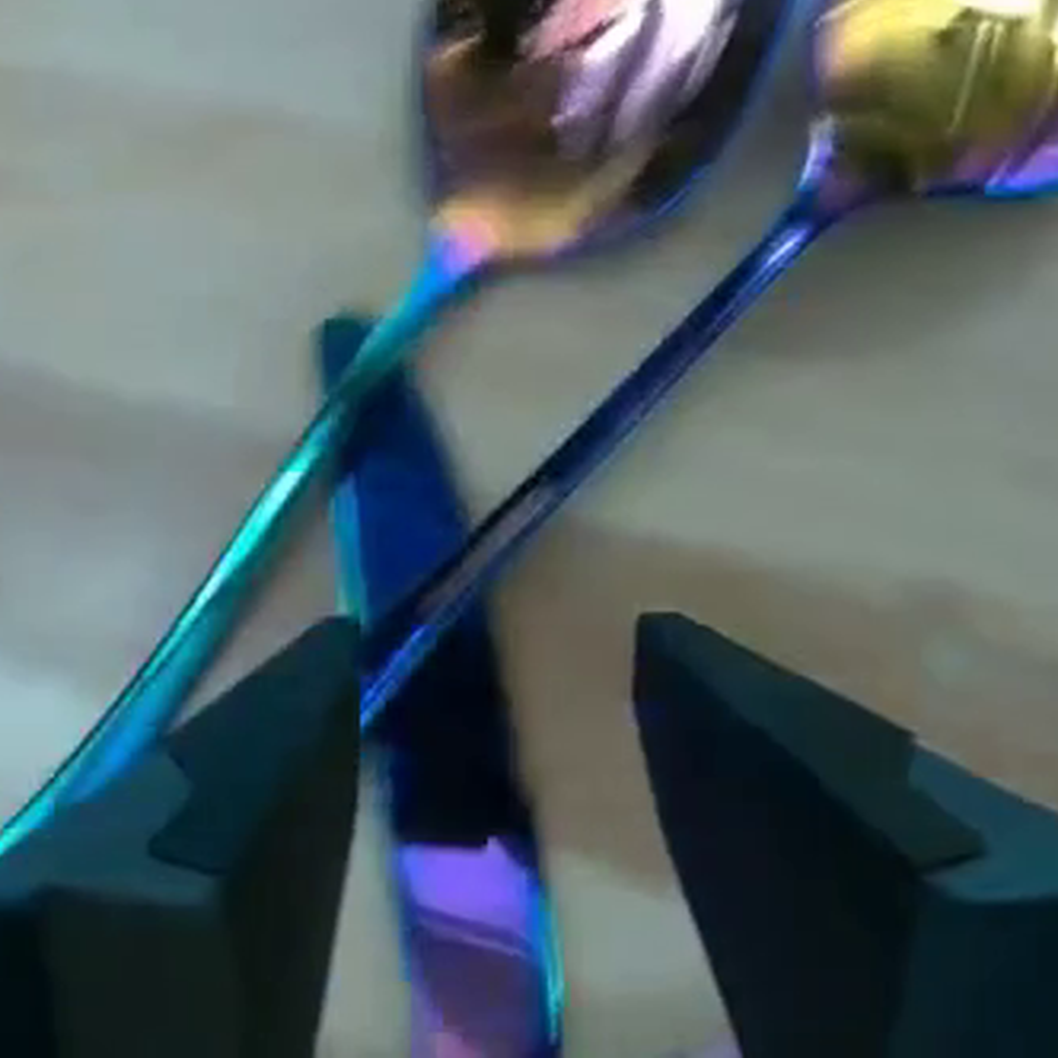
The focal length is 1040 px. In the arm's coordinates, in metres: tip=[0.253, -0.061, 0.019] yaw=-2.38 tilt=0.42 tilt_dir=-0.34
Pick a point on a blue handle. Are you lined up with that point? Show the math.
Blue handle: at (428, 629)
Going straight down, the gripper lands at: (536, 631)
Offset right in the picture: about -0.014 m
Offset up in the picture: about 0.000 m
Picture right, in the arm's axes = (cos(yaw), sin(yaw)) = (cos(-2.38), sin(-2.38)) = (-0.724, -0.690)
Picture up, in the arm's axes = (-sin(yaw), cos(yaw)) = (0.690, -0.724)
Move = offset right * picture right + offset up * picture up = -0.014 * (-0.724, -0.690) + 0.000 * (0.690, -0.724) = (0.010, 0.010) m
Goal = tip + move = (0.253, -0.061) + (0.010, 0.010) = (0.263, -0.051) m
Distance to move = sqrt(0.010^2 + 0.010^2) = 0.014 m
Lined up (within 0.02 m)? 0.014 < 0.02, so yes
